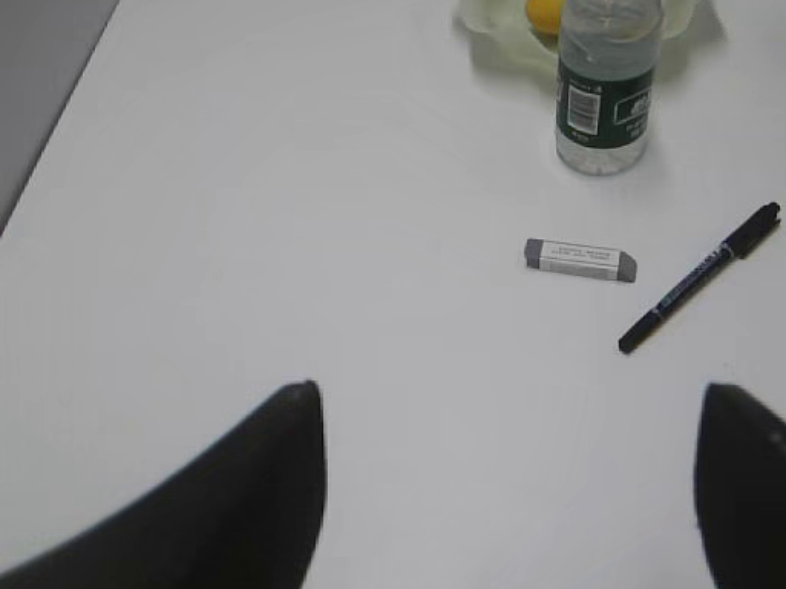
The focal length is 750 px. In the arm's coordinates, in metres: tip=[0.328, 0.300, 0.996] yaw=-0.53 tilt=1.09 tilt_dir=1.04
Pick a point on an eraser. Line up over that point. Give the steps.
Eraser: at (601, 263)
Spot straight below the gripper: below the image
Offset right in the image ≈ 0.058 m
Offset up in the image ≈ 0.220 m
Image right, in the arm's axes = (cos(yaw), sin(yaw)) = (cos(-0.53), sin(-0.53)) = (0.863, -0.506)
Image up, in the arm's axes = (-sin(yaw), cos(yaw)) = (0.506, 0.863)
Move = offset right × image right + offset up × image up = 0.058 × (0.863, -0.506) + 0.220 × (0.506, 0.863) = (0.161, 0.161) m
Goal = tip + move = (0.328, 0.300) + (0.161, 0.161) = (0.489, 0.461) m
Distance to move = √(0.161² + 0.161²) = 0.228 m
Lined up already (within 0.02 m)? 0.228 ≥ 0.02, so no
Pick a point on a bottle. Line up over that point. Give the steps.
Bottle: at (610, 13)
Spot straight below the gripper: below the image
Offset right in the image ≈ 0.059 m
Offset up in the image ≈ 0.306 m
Image right, in the arm's axes = (cos(yaw), sin(yaw)) = (cos(-0.53), sin(-0.53)) = (0.863, -0.506)
Image up, in the arm's axes = (-sin(yaw), cos(yaw)) = (0.506, 0.863)
Move = offset right × image right + offset up × image up = 0.059 × (0.863, -0.506) + 0.306 × (0.506, 0.863) = (0.206, 0.234) m
Goal = tip + move = (0.328, 0.300) + (0.206, 0.234) = (0.534, 0.534) m
Distance to move = √(0.206² + 0.234²) = 0.312 m
Lined up already (within 0.02 m)? 0.312 ≥ 0.02, so no
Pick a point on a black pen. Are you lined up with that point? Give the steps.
Black pen: at (743, 240)
Spot straight below the gripper: below the image
Offset right in the image ≈ 0.141 m
Offset up in the image ≈ 0.236 m
Image right, in the arm's axes = (cos(yaw), sin(yaw)) = (cos(-0.53), sin(-0.53)) = (0.863, -0.506)
Image up, in the arm's axes = (-sin(yaw), cos(yaw)) = (0.506, 0.863)
Move = offset right × image right + offset up × image up = 0.141 × (0.863, -0.506) + 0.236 × (0.506, 0.863) = (0.241, 0.132) m
Goal = tip + move = (0.328, 0.300) + (0.241, 0.132) = (0.569, 0.432) m
Distance to move = √(0.241² + 0.132²) = 0.275 m
Lined up (within 0.02 m)? 0.275 ≥ 0.02, so no
